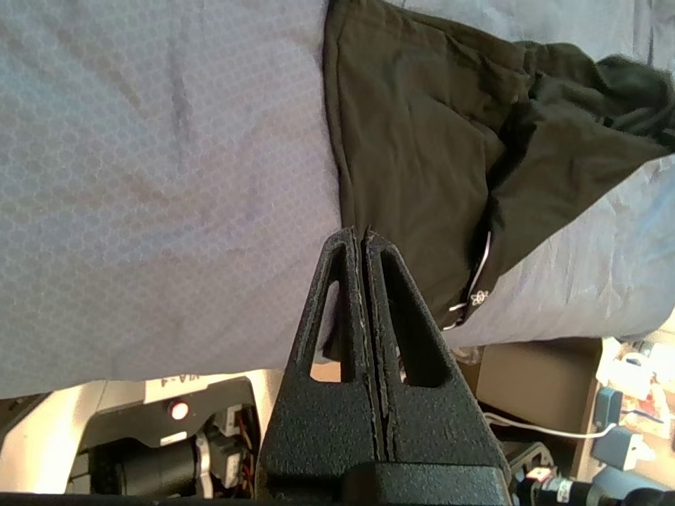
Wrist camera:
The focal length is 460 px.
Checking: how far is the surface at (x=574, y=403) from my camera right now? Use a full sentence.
From the lens, the surface at (x=574, y=403) is about 1.320 m away.

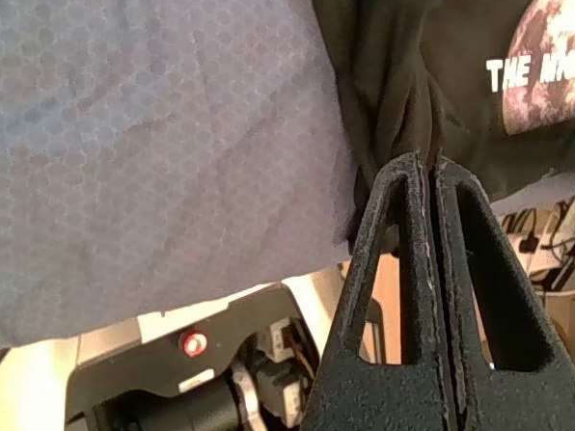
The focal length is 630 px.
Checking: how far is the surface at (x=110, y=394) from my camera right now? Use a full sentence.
From the lens, the surface at (x=110, y=394) is about 0.658 m away.

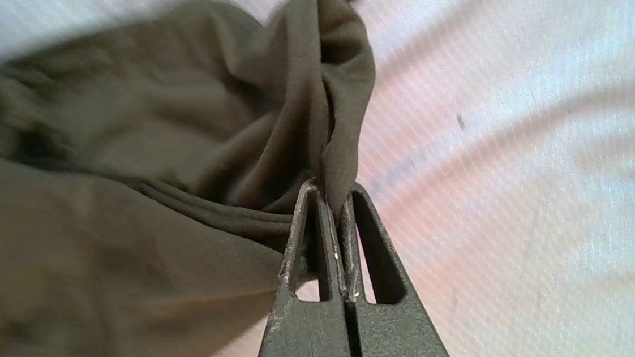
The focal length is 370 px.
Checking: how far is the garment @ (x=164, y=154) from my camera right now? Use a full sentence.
From the lens, the garment @ (x=164, y=154) is about 0.204 m away.

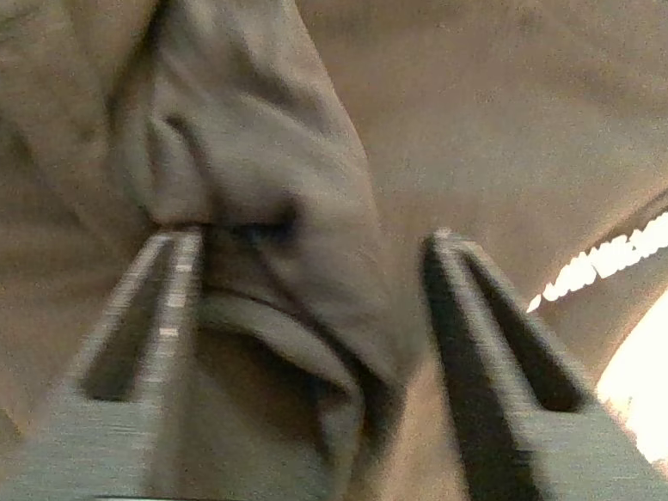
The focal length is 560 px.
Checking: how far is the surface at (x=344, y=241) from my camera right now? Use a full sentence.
From the lens, the surface at (x=344, y=241) is about 0.110 m away.

